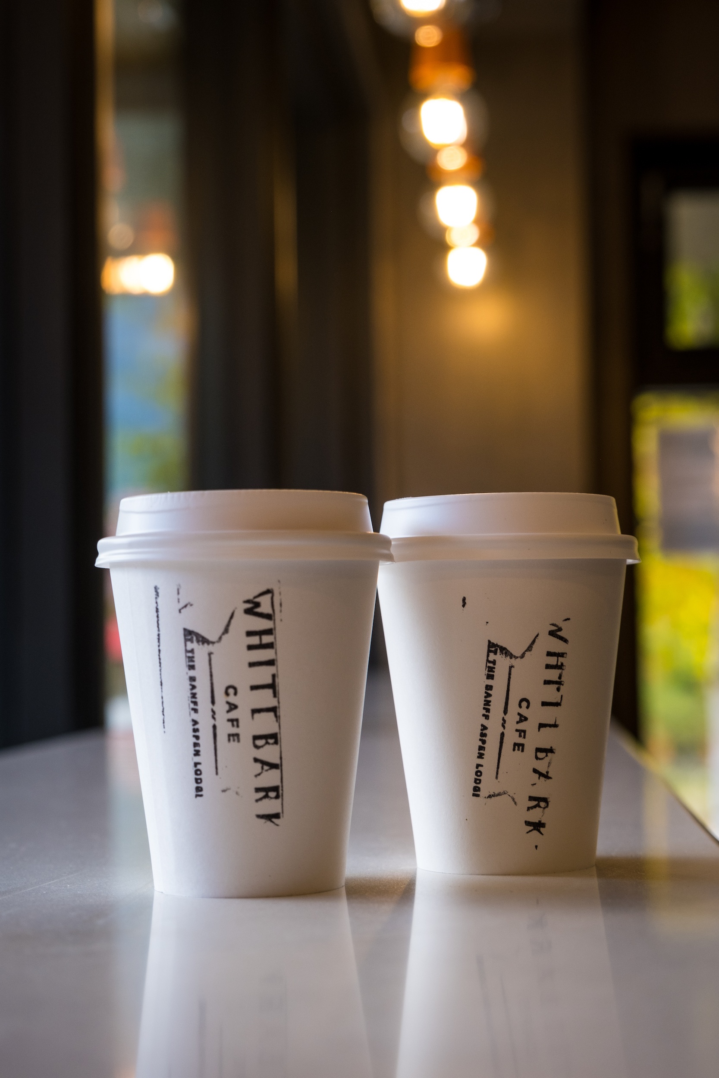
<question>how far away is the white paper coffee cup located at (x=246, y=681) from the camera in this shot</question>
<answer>51.9 centimeters</answer>
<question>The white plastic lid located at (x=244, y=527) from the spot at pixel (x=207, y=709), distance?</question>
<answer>5.6 centimeters</answer>
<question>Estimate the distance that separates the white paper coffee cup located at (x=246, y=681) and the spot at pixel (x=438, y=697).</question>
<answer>6.4 centimeters</answer>
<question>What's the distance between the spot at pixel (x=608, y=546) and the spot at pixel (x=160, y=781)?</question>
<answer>16.0 centimeters</answer>
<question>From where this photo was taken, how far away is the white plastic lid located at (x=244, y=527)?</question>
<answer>52.1 centimeters</answer>
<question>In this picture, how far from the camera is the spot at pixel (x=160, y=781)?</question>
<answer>52.6 centimeters</answer>
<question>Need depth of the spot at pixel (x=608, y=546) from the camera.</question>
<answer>54.5 centimeters</answer>
